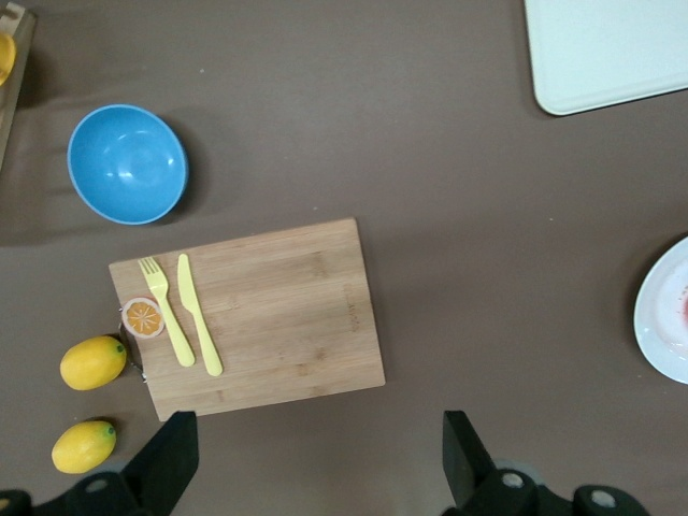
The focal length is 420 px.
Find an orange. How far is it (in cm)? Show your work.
Pixel: (142, 317)
Opposite edges: (135, 297), (148, 338)
Apparent span = √((148 - 135)² + (338 - 297)²) = 43 px
Actual span ≈ 5.8 cm
Distance = focal length × actual span / apparent span = 420 × 5.8 / 43 = 56.7 cm
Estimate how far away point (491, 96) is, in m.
0.508
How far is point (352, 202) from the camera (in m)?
0.537
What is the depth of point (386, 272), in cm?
55.7
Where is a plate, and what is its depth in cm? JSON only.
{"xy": [660, 317], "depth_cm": 56.5}
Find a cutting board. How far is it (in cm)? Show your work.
Pixel: (285, 296)
Opposite edges: (136, 342), (369, 301)
Apparent span = √((369 - 136)² + (342 - 301)²) = 237 px
Actual span ≈ 32.2 cm
Distance = focal length × actual span / apparent span = 420 × 32.2 / 237 = 57.1 cm
